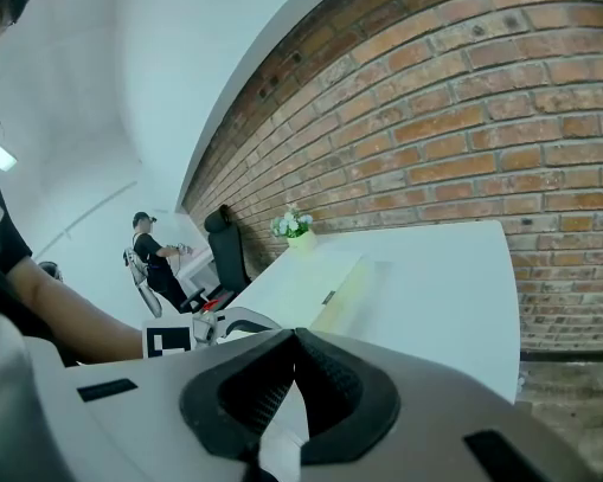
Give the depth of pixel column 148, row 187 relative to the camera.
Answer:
around 204.1cm
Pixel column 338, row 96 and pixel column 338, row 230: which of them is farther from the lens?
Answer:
pixel column 338, row 230
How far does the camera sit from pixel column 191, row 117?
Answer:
around 66.4cm
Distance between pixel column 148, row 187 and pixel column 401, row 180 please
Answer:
around 298.1cm
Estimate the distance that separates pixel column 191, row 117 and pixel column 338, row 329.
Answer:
around 102.1cm
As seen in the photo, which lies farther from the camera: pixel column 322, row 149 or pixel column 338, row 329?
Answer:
pixel column 322, row 149
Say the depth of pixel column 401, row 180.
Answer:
around 47.9cm
